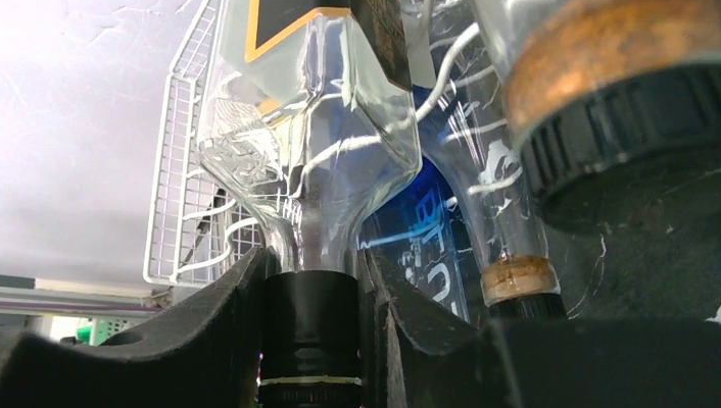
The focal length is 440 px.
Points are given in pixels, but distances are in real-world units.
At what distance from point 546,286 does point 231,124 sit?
13.1 cm

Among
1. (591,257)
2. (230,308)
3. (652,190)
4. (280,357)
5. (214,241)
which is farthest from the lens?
(214,241)

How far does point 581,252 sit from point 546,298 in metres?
0.06

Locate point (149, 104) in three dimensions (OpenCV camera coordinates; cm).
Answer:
(-24.9, -11.8, 50.9)

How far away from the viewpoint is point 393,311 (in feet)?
0.29

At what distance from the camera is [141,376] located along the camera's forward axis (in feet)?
0.15

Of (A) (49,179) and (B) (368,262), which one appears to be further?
(A) (49,179)

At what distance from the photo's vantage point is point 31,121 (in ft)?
1.58

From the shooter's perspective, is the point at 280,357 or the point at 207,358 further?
the point at 280,357

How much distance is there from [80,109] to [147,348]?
1.750 ft

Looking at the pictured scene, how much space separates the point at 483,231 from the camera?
19.5 cm

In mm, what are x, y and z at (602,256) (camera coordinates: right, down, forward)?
(114, 25, 214)

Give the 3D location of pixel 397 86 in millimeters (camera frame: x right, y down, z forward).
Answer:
(12, -39, 149)

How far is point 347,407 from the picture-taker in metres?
0.11

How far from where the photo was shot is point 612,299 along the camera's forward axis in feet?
0.68

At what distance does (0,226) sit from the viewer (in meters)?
0.58

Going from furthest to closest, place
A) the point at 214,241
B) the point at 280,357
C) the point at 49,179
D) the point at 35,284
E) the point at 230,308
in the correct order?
the point at 35,284
the point at 214,241
the point at 49,179
the point at 280,357
the point at 230,308

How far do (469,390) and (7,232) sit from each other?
2.441 feet

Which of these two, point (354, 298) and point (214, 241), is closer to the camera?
point (354, 298)

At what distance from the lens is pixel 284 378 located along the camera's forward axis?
10.8 centimetres

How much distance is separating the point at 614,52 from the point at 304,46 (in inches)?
3.92

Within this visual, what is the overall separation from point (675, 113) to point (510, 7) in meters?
0.03

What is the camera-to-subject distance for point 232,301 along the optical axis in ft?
0.30
